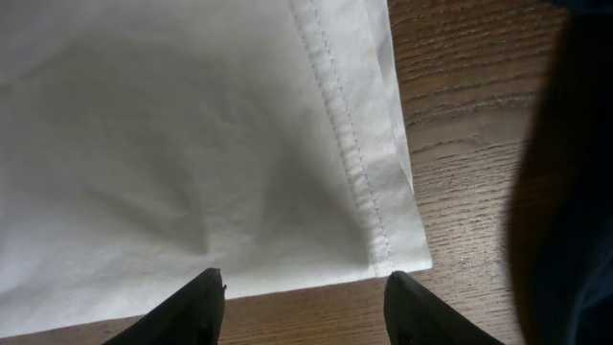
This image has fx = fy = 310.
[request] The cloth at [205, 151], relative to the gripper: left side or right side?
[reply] left
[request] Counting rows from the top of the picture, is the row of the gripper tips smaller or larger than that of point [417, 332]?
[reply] smaller
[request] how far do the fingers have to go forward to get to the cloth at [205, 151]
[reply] approx. 37 mm
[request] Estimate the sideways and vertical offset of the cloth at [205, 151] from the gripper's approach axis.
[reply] left 37 mm, then up 29 mm
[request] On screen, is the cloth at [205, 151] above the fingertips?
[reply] yes
